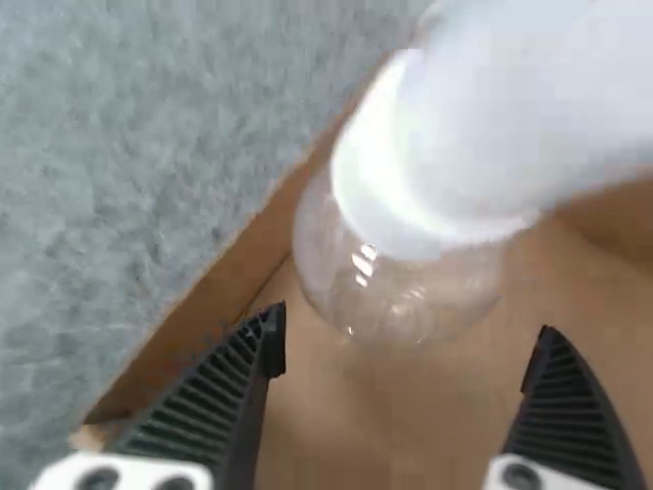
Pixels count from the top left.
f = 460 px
Prompt: How far from the camera would you say the cardboard box @ column 195, row 327 is, in cm? Round it. Write numbers in words.
Response: fifteen centimetres

Prompt: In terms of distance to the camera, which is greater: the spot at pixel column 153, row 406 or the spot at pixel column 126, row 119?
Response: the spot at pixel column 126, row 119

Prompt: between the spot at pixel column 463, row 366 and the spot at pixel column 136, row 146 which is further from camera
Response: the spot at pixel column 136, row 146

Prompt: Would the spot at pixel column 289, row 135 be more than 50 centimetres from the camera in this shot? Reply YES or NO.
Response: NO

Prompt: dist the spot at pixel column 136, row 146 to the cardboard box @ column 195, row 327, in cm? Round it. Write numbers in words.
Response: eleven centimetres

Prompt: Depth to the spot at pixel column 479, row 331, please. [cm] Round it. Write numbers in words.
Response: eighteen centimetres

Prompt: So how far away from us is the spot at pixel column 213, row 278 in this picture, in cm? Round it. Write numbers in words.
Response: fourteen centimetres

